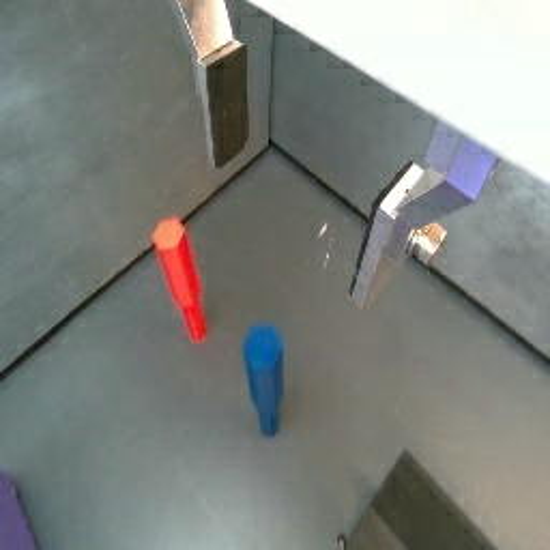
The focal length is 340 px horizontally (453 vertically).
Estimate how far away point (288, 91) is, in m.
0.40
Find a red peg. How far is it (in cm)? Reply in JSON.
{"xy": [181, 280], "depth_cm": 25.0}
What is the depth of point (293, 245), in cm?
35.9
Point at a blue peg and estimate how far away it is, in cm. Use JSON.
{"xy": [263, 379], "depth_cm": 19.5}
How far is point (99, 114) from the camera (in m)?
0.33
